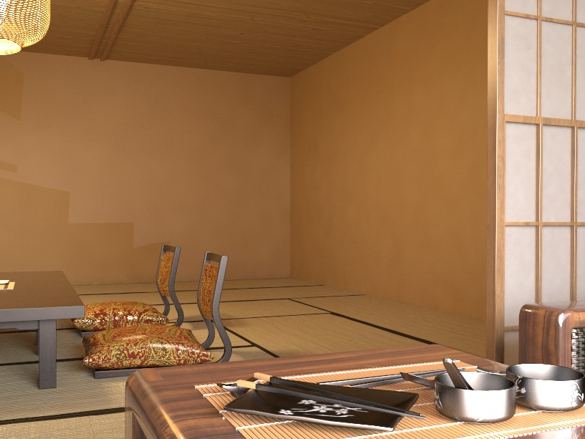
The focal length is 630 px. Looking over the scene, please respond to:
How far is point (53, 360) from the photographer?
8.79 ft

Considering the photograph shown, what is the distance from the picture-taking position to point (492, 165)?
1.76m

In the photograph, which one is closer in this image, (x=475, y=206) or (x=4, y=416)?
(x=4, y=416)

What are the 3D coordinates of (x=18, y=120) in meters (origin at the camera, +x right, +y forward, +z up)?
(-2.90, 6.74, 1.05)

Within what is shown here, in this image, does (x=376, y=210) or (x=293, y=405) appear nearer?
(x=293, y=405)

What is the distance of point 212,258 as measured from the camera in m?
3.35

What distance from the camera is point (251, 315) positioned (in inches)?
187

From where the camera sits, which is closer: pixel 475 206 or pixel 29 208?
pixel 475 206

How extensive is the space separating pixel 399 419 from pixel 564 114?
3196 mm

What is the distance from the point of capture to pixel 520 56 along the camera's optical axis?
3.11 meters

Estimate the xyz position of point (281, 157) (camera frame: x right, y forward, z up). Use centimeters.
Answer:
(-13, 788, 76)

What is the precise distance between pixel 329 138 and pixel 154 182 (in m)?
2.07

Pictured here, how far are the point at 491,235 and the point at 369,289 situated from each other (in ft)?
14.2

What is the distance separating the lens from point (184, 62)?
7.21m

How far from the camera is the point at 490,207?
69.6 inches

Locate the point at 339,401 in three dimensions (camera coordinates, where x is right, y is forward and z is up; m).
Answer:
(0.05, 0.66, -0.19)

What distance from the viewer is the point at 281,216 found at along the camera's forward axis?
310 inches

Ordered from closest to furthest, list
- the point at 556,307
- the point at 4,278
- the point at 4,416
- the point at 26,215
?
the point at 556,307 → the point at 4,416 → the point at 4,278 → the point at 26,215

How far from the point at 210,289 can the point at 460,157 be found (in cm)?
241

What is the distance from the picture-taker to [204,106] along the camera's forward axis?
7.51 meters

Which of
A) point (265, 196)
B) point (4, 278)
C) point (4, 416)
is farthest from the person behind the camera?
point (265, 196)

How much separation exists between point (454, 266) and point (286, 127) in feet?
12.0

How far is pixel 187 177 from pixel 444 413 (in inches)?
274
